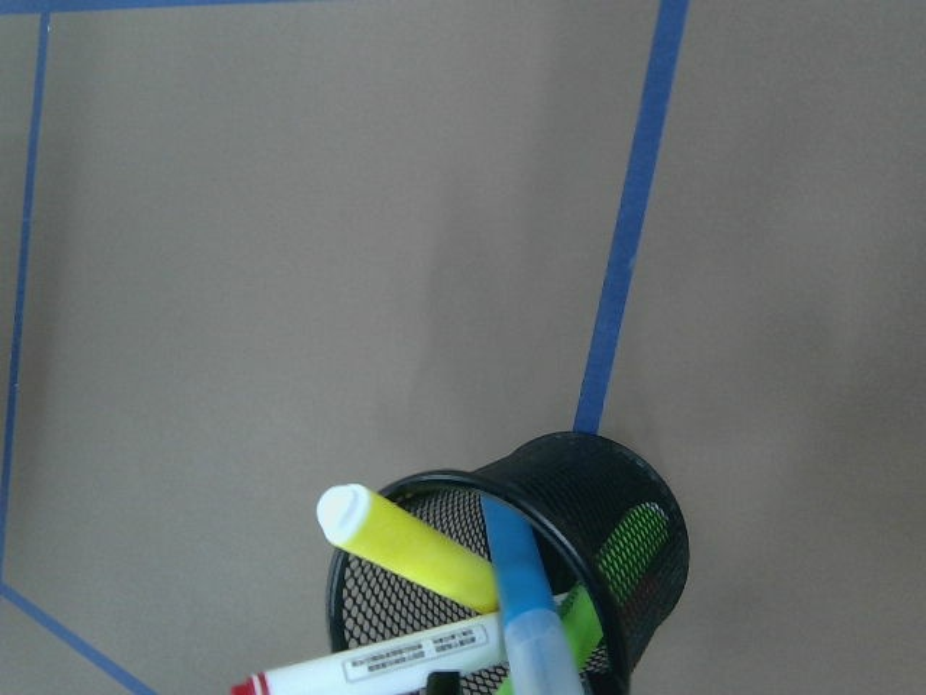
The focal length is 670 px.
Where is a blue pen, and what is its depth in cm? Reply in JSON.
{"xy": [541, 665], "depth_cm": 15.8}
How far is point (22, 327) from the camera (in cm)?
44.1
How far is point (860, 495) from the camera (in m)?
0.213
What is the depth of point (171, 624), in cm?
38.0
